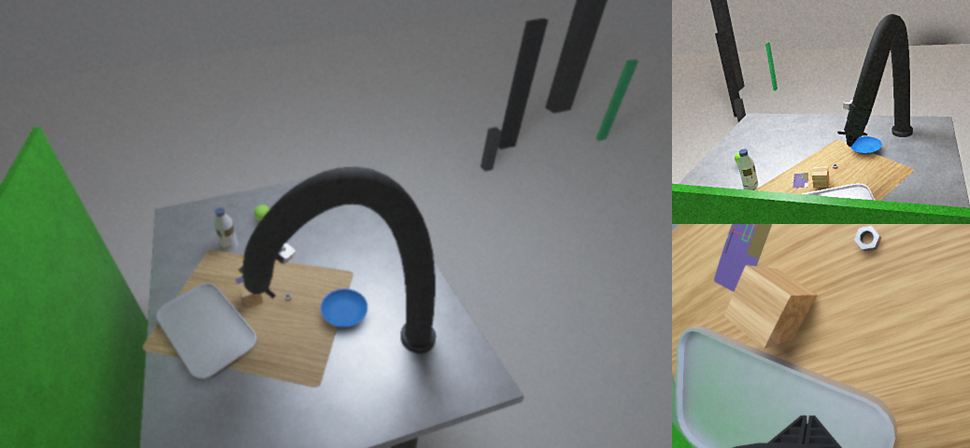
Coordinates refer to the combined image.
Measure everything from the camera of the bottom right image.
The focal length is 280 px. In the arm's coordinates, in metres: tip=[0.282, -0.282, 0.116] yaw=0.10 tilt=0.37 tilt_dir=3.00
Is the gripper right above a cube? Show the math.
Cube: at (769, 305)
Spot straight below the gripper: (877, 358)
Gap right in the image ≈ -0.080 m
Gap up in the image ≈ 0.048 m
Image right, in the arm's axes = (cos(yaw), sin(yaw)) = (cos(0.10), sin(0.10)) = (0.995, 0.100)
Image up, in the arm's axes = (-sin(yaw), cos(yaw)) = (-0.100, 0.995)
Move = gap right × image right + gap up × image up = -0.080 × (0.995, 0.100) + 0.048 × (-0.100, 0.995) = (-0.084, 0.040) m
New position = tip + move = (0.282, -0.282) + (-0.084, 0.040) = (0.198, -0.242) m
Length of the move = √((-0.084)² + 0.040²) = 0.093 m
Lined up (within 0.02 m)? 0.093 ≥ 0.02, so no
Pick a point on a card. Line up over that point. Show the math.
Card: at (741, 248)
Spot straight below the gripper: (877, 358)
Gap right in the image ≈ -0.151 m
Gap up in the image ≈ 0.109 m
Image right, in the arm's axes = (cos(yaw), sin(yaw)) = (cos(0.10), sin(0.10)) = (0.995, 0.100)
Image up, in the arm's axes = (-sin(yaw), cos(yaw)) = (-0.100, 0.995)
Move = gap right × image right + gap up × image up = -0.151 × (0.995, 0.100) + 0.109 × (-0.100, 0.995) = (-0.161, 0.093) m
New position = tip + move = (0.282, -0.282) + (-0.161, 0.093) = (0.121, -0.189) m
Length of the move = √((-0.161)² + 0.093²) = 0.186 m
Already lined up (within 0.02 m)? 0.186 ≥ 0.02, so no
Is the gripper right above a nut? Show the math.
Nut: at (861, 238)
Spot straight below the gripper: (877, 358)
Gap right in the image ≈ -0.015 m
Gap up in the image ≈ 0.107 m
Image right, in the arm's axes = (cos(yaw), sin(yaw)) = (cos(0.10), sin(0.10)) = (0.995, 0.100)
Image up, in the arm's axes = (-sin(yaw), cos(yaw)) = (-0.100, 0.995)
Move = gap right × image right + gap up × image up = -0.015 × (0.995, 0.100) + 0.107 × (-0.100, 0.995) = (-0.026, 0.105) m
New position = tip + move = (0.282, -0.282) + (-0.026, 0.105) = (0.256, -0.177) m
Length of the move = √((-0.026)² + 0.105²) = 0.108 m
Lined up (within 0.02 m)? 0.108 ≥ 0.02, so no
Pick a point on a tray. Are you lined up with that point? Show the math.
Tray: at (769, 399)
Spot straight below the gripper: (877, 358)
Gap right in the image ≈ -0.117 m
Gap up in the image ≈ -0.058 m
Image right, in the arm's axes = (cos(yaw), sin(yaw)) = (cos(0.10), sin(0.10)) = (0.995, 0.100)
Image up, in the arm's axes = (-sin(yaw), cos(yaw)) = (-0.100, 0.995)
Move = gap right × image right + gap up × image up = -0.117 × (0.995, 0.100) + (-0.058) × (-0.100, 0.995) = (-0.111, -0.069) m
New position = tip + move = (0.282, -0.282) + (-0.111, -0.069) = (0.171, -0.351) m
Length of the move = √((-0.111)² + (-0.069)²) = 0.131 m
Lined up (within 0.02 m)? 0.131 ≥ 0.02, so no
